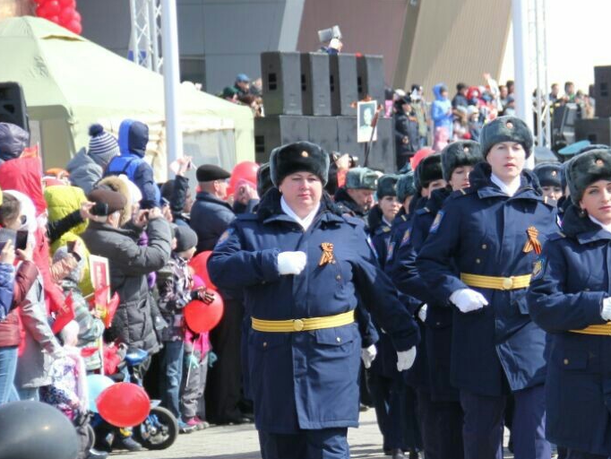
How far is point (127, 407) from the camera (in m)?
11.414
